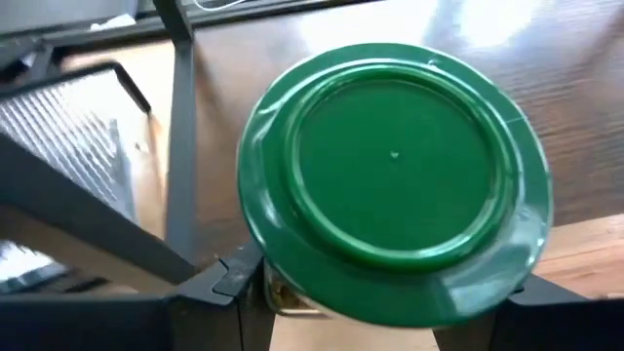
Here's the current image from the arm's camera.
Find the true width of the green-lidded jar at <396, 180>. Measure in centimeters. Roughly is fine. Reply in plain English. Edge to edge, the green-lidded jar at <396, 180> spans 6 centimeters.
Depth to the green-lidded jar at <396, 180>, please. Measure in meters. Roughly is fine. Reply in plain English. Looking through the camera, the green-lidded jar at <396, 180> is about 0.06 meters away.
